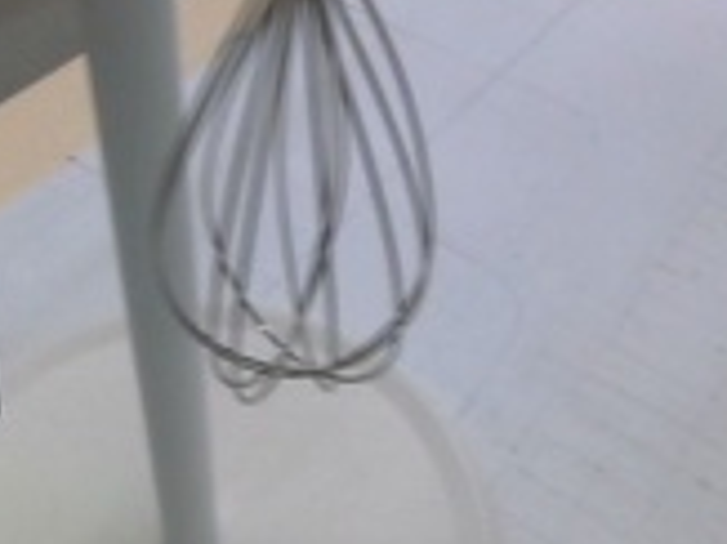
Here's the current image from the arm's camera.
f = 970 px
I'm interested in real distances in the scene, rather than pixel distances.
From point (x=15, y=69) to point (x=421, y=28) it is 121 cm.
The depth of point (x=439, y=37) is 58 cm.
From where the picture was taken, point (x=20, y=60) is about 161 cm away.
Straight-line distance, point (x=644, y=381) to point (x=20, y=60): 144 cm.
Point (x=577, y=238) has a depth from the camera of 47 cm.
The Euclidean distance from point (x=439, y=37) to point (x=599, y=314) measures 22 cm.
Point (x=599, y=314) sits 44 cm from the camera.
